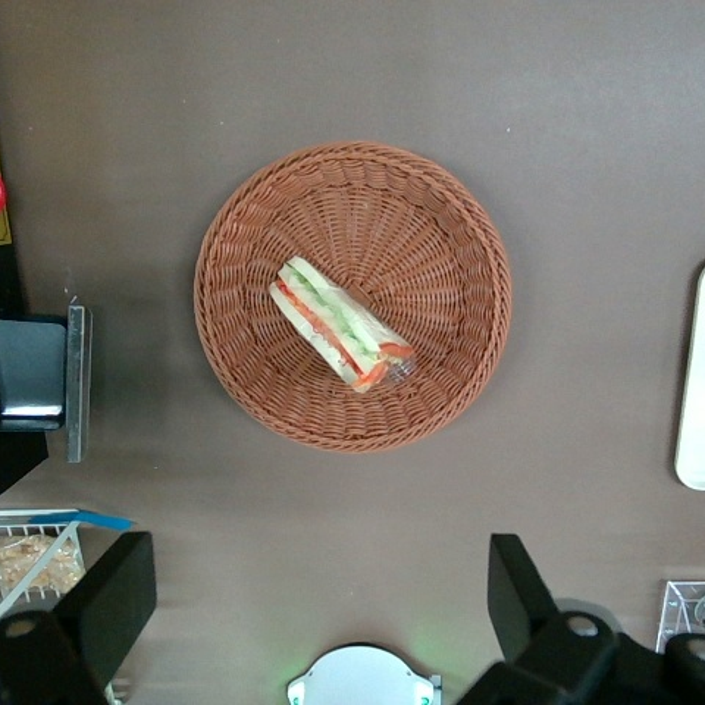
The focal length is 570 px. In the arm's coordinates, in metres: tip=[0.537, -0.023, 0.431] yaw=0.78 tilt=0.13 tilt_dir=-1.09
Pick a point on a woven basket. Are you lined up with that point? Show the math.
Woven basket: pixel (445, 221)
Spot straight below the gripper: (369, 292)
Offset right in the image ~ 0.071 m
Offset up in the image ~ 0.069 m
Image right, in the arm's axes = (cos(yaw), sin(yaw)) = (cos(0.78), sin(0.78)) = (0.711, 0.703)
Image up, in the arm's axes = (-sin(yaw), cos(yaw)) = (-0.703, 0.711)
Move = offset right * image right + offset up * image up = 0.071 * (0.711, 0.703) + 0.069 * (-0.703, 0.711) = (0.002, 0.099) m
Target = tip + move = (0.537, -0.023) + (0.002, 0.099) = (0.539, 0.076) m
Distance to move = sqrt(0.002**2 + 0.099**2) = 0.099 m
Lined up (within 0.02 m)? 0.099 >= 0.02, so no
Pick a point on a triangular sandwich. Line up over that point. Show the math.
Triangular sandwich: pixel (338, 325)
Spot straight below the gripper: (369, 292)
Offset right in the image ~ -0.024 m
Offset up in the image ~ -0.014 m
Image right, in the arm's axes = (cos(yaw), sin(yaw)) = (cos(0.78), sin(0.78)) = (0.711, 0.703)
Image up, in the arm's axes = (-sin(yaw), cos(yaw)) = (-0.703, 0.711)
Move = offset right * image right + offset up * image up = -0.024 * (0.711, 0.703) + (-0.014) * (-0.703, 0.711) = (-0.007, -0.027) m
Target = tip + move = (0.537, -0.023) + (-0.007, -0.027) = (0.530, -0.050) m
Distance to move = sqrt((-0.007)**2 + (-0.027)**2) = 0.028 m
Already lined up (within 0.02 m)? 0.028 >= 0.02, so no
